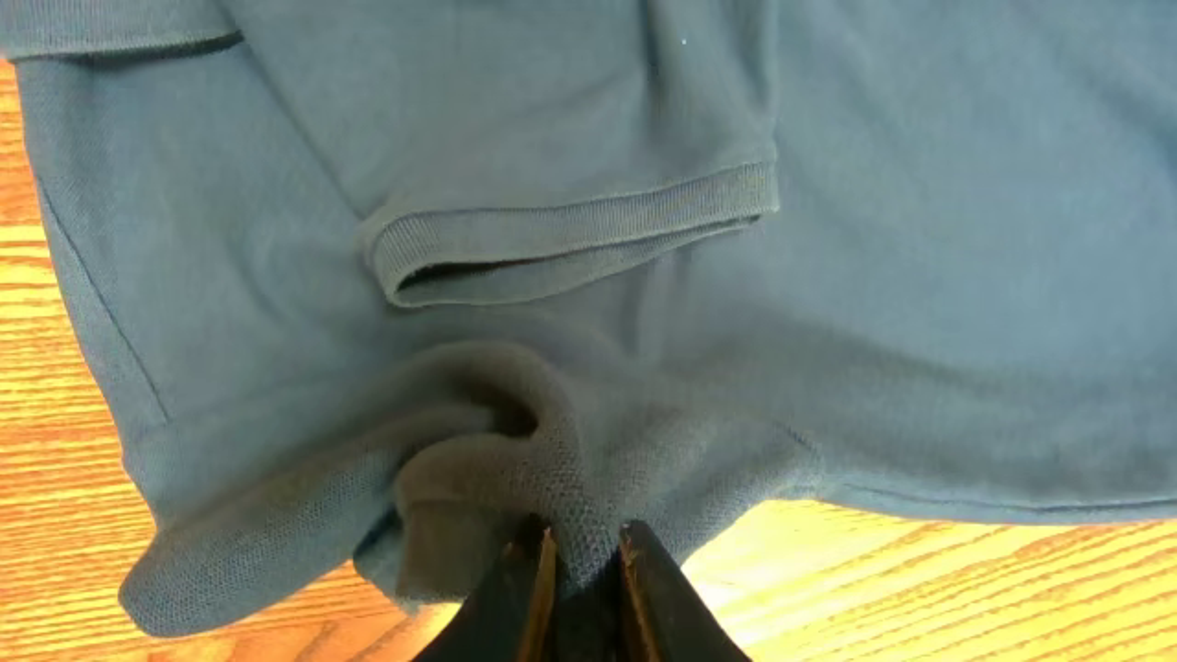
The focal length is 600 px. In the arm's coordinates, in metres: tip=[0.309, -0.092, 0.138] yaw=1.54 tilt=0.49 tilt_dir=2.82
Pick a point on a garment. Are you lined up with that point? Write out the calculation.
Garment: at (585, 263)
Spot straight below the gripper: (533, 421)
Offset right in the picture ≈ 0.019 m
Offset up in the picture ≈ 0.062 m
Picture right, in the arm's axes = (cos(yaw), sin(yaw)) = (cos(1.54), sin(1.54)) = (0.031, 1.000)
Picture up, in the arm's axes = (-sin(yaw), cos(yaw)) = (-1.000, 0.031)
Move = offset right × picture right + offset up × picture up = 0.019 × (0.031, 1.000) + 0.062 × (-1.000, 0.031) = (-0.061, 0.021) m
Goal = tip + move = (0.309, -0.092) + (-0.061, 0.021) = (0.248, -0.071) m
Length of the move = √((-0.061)² + 0.021²) = 0.065 m
Lined up (within 0.02 m)? 0.065 ≥ 0.02, so no
